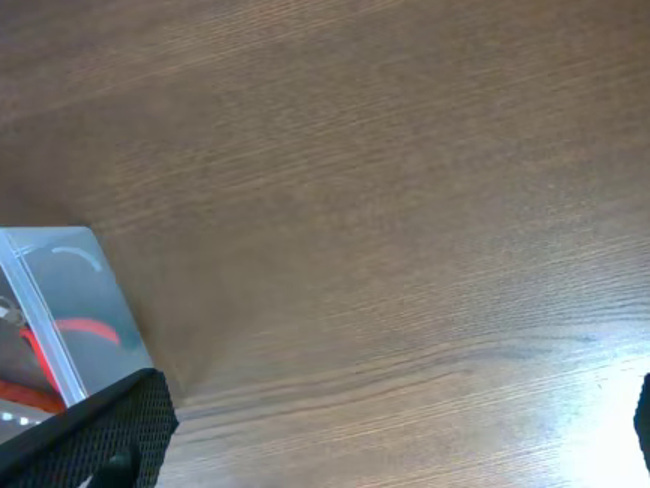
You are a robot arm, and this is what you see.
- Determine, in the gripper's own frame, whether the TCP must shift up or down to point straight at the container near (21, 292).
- down
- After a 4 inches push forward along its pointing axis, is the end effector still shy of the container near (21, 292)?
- yes
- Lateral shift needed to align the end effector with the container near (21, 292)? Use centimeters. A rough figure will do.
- left 21 centimeters
